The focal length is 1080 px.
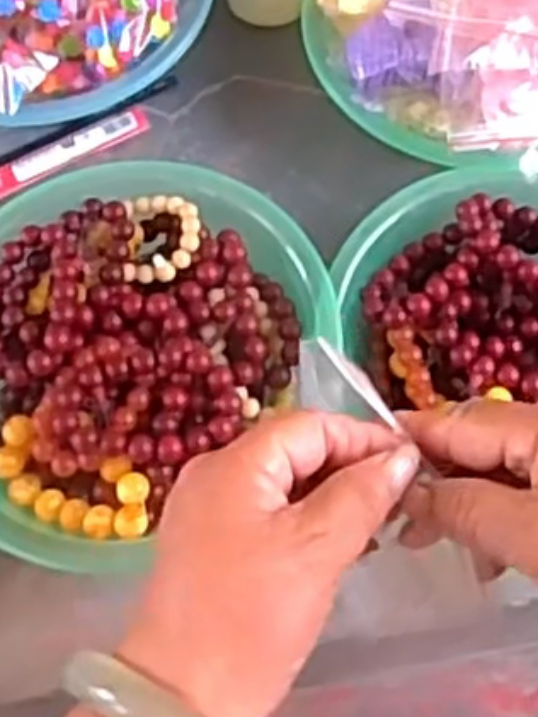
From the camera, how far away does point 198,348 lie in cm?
61.6

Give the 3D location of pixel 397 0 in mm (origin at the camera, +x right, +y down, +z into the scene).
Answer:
(83, -234, 678)

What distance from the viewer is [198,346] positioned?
0.616 meters

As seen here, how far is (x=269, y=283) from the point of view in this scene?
669 mm

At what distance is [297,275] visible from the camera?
0.643 meters

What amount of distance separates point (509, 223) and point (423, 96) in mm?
112

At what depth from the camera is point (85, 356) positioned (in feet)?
2.068

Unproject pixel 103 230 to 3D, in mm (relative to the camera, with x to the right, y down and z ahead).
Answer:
(-99, -78, 656)

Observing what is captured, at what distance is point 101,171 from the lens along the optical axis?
2.177ft

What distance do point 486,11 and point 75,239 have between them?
0.298m

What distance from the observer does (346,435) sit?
0.378 m

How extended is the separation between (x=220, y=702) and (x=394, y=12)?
0.491 meters

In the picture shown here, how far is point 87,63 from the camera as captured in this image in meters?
0.696

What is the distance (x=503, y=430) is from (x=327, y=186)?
0.411 metres

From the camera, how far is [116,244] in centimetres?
65.3

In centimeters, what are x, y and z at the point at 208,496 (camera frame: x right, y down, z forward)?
(-1.8, 4.1, 34.2)
